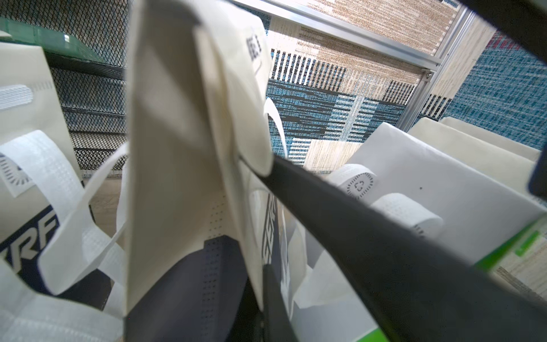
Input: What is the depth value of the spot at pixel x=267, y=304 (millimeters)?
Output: 70
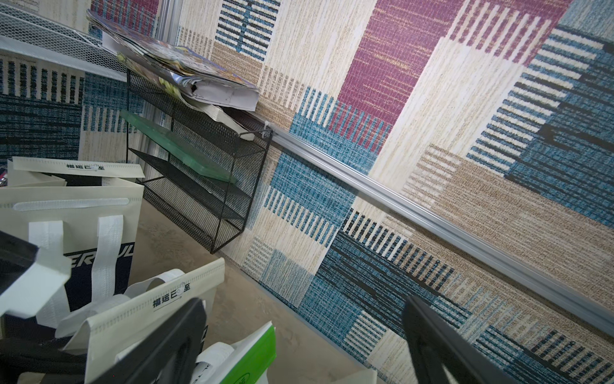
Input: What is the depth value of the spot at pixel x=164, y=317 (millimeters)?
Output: 199
